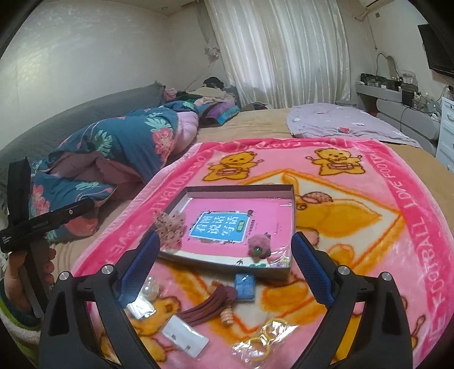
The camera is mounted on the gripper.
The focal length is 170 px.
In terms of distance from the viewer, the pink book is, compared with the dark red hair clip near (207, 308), farther.
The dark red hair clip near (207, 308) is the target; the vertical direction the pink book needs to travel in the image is down.
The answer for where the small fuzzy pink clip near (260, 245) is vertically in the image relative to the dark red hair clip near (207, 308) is up.
